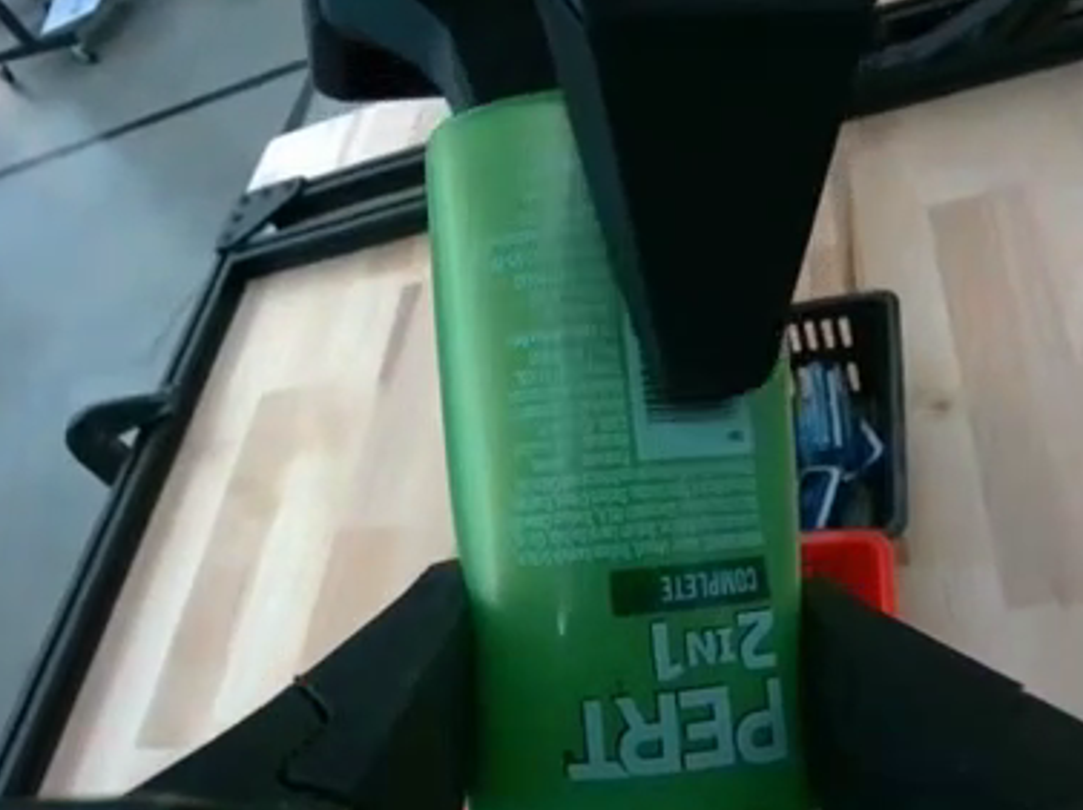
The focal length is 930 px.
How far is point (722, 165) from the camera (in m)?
0.08
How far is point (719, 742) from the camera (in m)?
0.09
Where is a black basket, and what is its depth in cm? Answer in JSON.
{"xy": [846, 326], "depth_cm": 37.6}
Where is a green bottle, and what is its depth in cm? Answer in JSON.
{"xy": [616, 492], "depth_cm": 9.1}
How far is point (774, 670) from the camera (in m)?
0.09
